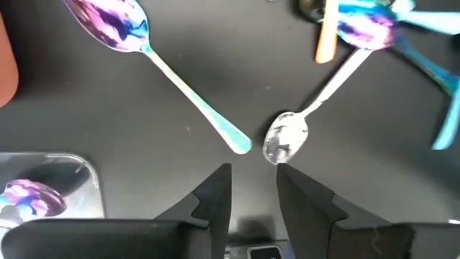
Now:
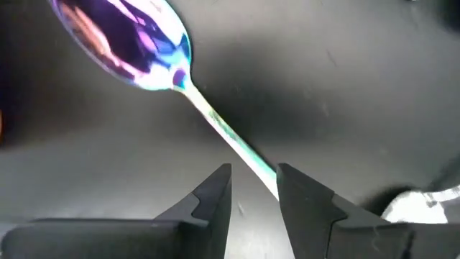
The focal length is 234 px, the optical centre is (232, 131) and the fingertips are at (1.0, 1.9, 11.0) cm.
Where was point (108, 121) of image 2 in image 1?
[95, 77]
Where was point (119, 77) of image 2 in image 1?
[105, 43]
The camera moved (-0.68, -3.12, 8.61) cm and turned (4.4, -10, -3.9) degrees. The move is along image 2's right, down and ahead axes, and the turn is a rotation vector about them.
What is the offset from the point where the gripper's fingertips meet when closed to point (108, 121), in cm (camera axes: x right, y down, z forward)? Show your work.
In image 1: (95, 77)
Lens distortion: small
Corrected for the turn = (95, 77) rotated by (-4.4, 10, 3.9) degrees = (150, 92)
Disparity in x = 150 - 108 = 42 px
Pixels from centre = 150 - 232 = -82 px
Depth = (focal length × move right - pixels from centre × move ahead) / disparity = (234 × (-0.68) - (-82) × 8.61) / 42 = (-159.12 - (-706.02)) / 42 = 546.9 / 42 = 13.0 cm
Right of the camera = (x - centre x) × depth / focal length = (108 - 232) × 13.0 / 234 = -6.9 cm
Down from the camera = (y - centre y) × depth / focal length = (121 - 131) × 13.0 / 234 = -0.6 cm
From the fingertips = (right, down, depth) - fingertips = (-6.9, -0.6, 13.0) - (1.0, 1.9, 11.0) = (-7.9, -2.5, 2.0) cm
Would closing now pinch that exact spot? no
